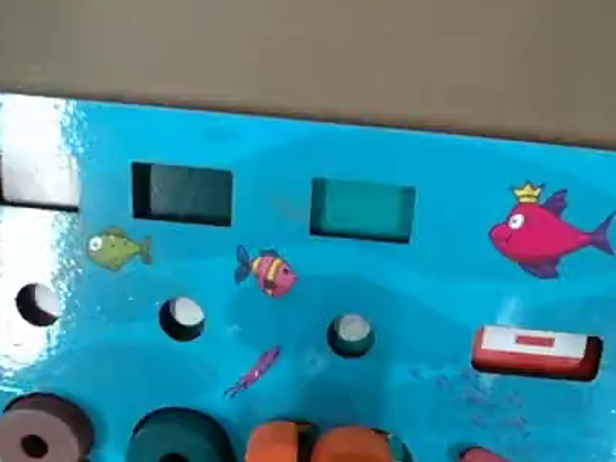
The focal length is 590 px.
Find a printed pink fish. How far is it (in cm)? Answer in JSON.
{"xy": [272, 273], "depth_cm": 16.4}
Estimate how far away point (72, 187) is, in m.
0.161
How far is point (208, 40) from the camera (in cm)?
15.1
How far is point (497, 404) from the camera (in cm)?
17.2
